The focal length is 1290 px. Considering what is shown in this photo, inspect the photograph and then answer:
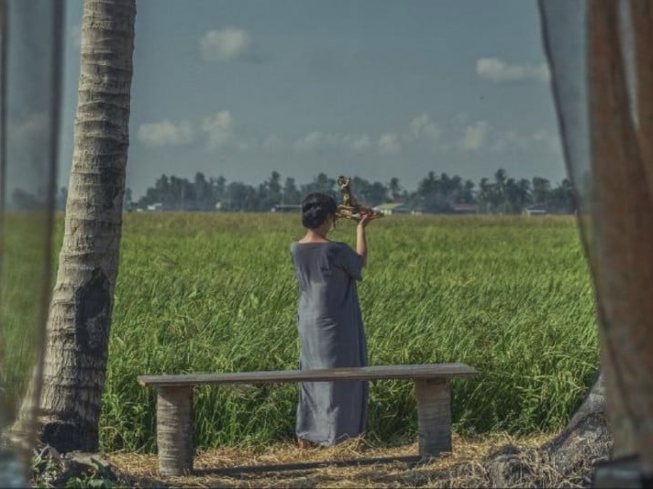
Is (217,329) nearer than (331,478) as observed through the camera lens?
No

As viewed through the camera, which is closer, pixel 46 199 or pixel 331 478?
pixel 46 199

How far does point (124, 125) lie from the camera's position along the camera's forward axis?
650 centimetres

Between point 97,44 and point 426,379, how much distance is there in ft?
7.94

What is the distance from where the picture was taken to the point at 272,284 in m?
15.1

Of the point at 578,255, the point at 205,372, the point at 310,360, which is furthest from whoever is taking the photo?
the point at 578,255

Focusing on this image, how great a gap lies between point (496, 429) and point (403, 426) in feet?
2.02

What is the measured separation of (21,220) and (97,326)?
287cm

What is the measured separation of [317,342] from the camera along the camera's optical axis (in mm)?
7516

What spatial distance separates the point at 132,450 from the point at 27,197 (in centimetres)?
447

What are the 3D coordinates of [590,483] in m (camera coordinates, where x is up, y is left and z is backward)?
(-1.03, -1.14, -5.58)

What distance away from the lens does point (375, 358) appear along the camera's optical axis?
30.8 feet

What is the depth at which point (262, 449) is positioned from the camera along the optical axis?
7952 millimetres

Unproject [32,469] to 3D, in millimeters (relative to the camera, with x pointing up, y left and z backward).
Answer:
(-999, 1305, -5744)

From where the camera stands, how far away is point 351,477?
20.8 feet

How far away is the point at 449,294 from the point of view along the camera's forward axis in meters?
14.1

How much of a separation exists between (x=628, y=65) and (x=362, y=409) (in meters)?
4.41

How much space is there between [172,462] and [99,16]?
226 centimetres

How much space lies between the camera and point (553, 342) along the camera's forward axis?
9.96 m

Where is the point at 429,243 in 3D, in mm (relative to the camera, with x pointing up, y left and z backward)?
(39, -2930, -36668)

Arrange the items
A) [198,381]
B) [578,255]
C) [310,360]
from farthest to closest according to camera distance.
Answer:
[578,255]
[310,360]
[198,381]

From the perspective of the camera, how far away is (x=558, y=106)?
3.69 m

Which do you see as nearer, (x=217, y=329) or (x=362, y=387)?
(x=362, y=387)
